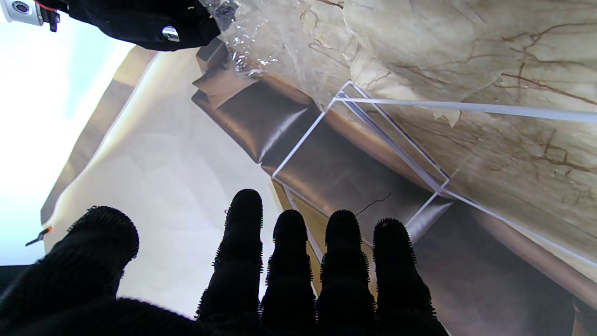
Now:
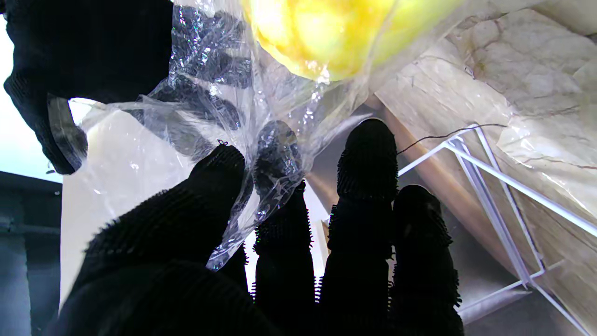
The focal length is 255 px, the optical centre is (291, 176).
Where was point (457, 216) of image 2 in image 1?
[388, 165]
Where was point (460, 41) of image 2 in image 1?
[308, 28]
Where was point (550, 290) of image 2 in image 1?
[462, 194]
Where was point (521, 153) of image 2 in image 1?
[364, 83]
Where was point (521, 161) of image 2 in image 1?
[367, 88]
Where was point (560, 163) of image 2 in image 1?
[380, 79]
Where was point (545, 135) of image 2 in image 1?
[365, 65]
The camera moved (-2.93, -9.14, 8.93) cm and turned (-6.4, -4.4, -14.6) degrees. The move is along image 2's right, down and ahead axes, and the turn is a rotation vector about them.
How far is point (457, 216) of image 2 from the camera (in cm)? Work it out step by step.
Match in image 1: (388, 165)
Lens distortion: small
Corrected for the turn = (388, 165) rotated by (6.4, 4.4, 14.6) degrees = (415, 164)
Disparity in y = 164 − 216 = -52 px
Pixels from centre = 164 − 176 = -12 px
Depth = (focal length × move down − pixels from centre × move ahead) ÷ disparity = (255 × (-9.14) − (-12) × 8.93) ÷ (-52) = (-2330.7 − (-107.16)) ÷ (-52) = -2223.54 ÷ (-52) = 42.8 cm
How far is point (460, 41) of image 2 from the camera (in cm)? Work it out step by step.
Match in image 1: (308, 28)
Lens distortion: small
Corrected for the turn = (308, 28) rotated by (6.4, 4.4, 14.6) degrees = (374, -2)
Disparity in x = 374 − 460 = -86 px
Pixels from centre = 374 − 291 = 83 px
Depth = (focal length × move right − pixels from centre × move ahead) ÷ disparity = (255 × (-2.93) − 83 × 8.93) ÷ (-86) = (-747.15 − 741.19) ÷ (-86) = -1488.34 ÷ (-86) = 17.3 cm
